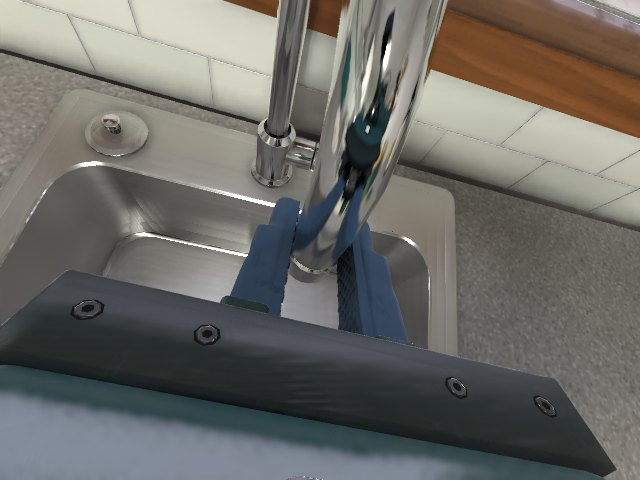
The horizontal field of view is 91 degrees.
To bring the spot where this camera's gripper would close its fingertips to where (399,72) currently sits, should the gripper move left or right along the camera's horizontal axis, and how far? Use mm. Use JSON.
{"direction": "right", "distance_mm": 17}

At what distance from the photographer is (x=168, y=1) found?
1.051ft

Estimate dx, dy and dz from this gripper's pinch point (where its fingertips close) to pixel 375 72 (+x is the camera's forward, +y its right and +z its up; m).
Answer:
(-0.087, 0.012, 0.028)

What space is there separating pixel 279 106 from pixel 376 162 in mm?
248

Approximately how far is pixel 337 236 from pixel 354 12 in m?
0.062

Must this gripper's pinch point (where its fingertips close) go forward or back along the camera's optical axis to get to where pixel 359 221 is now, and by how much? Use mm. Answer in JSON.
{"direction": "back", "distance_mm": 53}

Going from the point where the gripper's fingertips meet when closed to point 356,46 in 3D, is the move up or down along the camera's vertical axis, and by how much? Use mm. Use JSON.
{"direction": "up", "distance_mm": 33}

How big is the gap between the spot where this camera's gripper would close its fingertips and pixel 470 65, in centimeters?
28.2

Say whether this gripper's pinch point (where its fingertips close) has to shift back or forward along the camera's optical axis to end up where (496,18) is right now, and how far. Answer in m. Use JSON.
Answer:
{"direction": "forward", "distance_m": 0.111}

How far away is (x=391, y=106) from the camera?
6.9 centimetres

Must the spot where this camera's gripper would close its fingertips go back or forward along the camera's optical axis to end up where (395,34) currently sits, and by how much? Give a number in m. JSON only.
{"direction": "back", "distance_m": 0.090}

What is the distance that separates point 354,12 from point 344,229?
0.057 m

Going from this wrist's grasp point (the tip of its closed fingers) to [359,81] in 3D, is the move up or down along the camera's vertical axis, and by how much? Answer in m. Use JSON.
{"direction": "up", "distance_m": 0.027}

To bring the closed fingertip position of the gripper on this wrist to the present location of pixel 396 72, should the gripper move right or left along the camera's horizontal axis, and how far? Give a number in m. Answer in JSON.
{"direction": "right", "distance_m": 0.017}

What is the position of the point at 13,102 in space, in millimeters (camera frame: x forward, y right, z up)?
(373, -366, 164)

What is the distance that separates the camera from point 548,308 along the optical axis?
16.96 inches

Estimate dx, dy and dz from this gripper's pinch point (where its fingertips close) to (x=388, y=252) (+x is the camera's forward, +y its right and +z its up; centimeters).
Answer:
(30.8, 10.1, -2.6)

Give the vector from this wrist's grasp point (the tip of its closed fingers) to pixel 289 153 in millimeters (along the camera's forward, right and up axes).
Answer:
(203, -34, 91)

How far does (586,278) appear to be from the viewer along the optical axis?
0.466m

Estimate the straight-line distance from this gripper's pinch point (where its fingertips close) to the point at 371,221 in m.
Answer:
0.275
